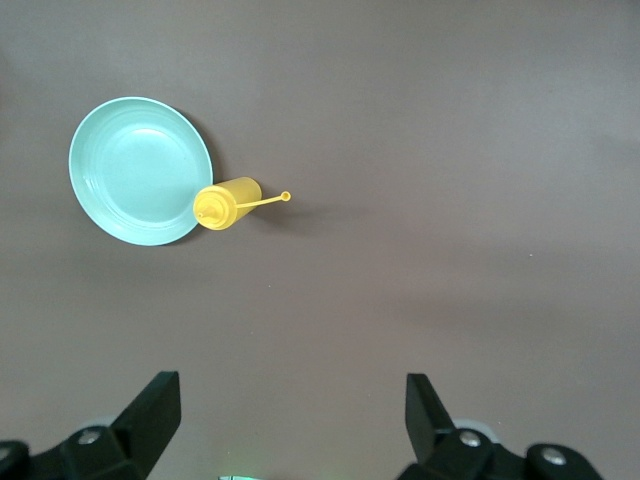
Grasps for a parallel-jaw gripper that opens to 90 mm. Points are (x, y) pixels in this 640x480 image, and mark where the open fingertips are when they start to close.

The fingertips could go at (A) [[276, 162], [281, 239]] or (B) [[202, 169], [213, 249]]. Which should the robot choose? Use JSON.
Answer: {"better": "B", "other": "off_balance"}

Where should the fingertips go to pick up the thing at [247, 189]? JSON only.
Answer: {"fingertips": [[193, 235], [233, 182]]}

